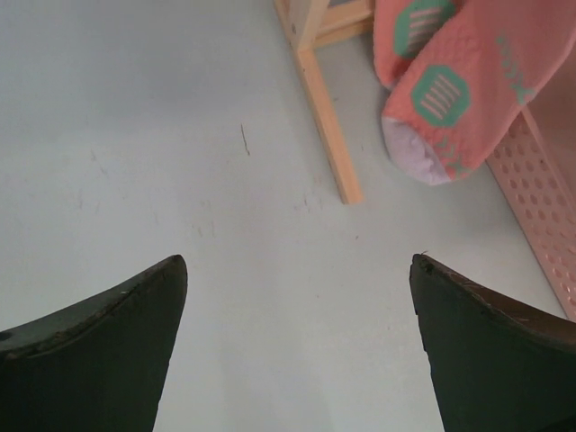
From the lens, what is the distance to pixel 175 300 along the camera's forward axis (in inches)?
5.34

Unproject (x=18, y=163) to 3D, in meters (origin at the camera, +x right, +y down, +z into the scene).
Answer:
(-0.207, -0.040, 0.302)

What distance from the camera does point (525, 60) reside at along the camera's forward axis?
0.216 m

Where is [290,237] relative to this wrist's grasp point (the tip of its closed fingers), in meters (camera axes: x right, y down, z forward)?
(-0.002, -0.001, 0.176)

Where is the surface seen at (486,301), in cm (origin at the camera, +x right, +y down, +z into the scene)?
(5.0, 2.1, 9.4)

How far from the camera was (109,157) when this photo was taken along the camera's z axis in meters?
0.309

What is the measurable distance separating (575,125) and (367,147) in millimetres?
201

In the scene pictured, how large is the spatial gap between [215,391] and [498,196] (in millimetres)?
300

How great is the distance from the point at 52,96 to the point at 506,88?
326 millimetres

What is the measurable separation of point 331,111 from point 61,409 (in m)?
0.268

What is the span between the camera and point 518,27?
213 millimetres

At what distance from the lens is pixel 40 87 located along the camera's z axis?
11.87 inches

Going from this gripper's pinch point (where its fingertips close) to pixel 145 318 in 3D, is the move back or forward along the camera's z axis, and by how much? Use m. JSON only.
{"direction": "back", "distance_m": 0.038}

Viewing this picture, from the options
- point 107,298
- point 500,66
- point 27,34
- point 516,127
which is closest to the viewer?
point 107,298

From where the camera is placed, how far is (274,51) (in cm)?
31.8

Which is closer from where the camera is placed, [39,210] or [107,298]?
[107,298]

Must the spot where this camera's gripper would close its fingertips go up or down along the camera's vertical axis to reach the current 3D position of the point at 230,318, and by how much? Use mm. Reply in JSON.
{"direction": "down", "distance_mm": 67}

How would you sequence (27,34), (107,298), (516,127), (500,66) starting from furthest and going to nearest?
(27,34) > (516,127) > (500,66) > (107,298)

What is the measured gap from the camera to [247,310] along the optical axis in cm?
32.4

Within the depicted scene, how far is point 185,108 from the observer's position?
12.30 inches

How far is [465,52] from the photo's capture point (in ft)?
0.850

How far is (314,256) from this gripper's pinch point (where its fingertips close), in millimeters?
180

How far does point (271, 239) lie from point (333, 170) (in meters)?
0.077

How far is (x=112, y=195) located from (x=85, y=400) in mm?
254

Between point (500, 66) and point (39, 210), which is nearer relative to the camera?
point (500, 66)

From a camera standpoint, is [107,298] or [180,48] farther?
[180,48]

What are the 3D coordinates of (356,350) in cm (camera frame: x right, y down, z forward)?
(6.0, 11.8, 33.5)
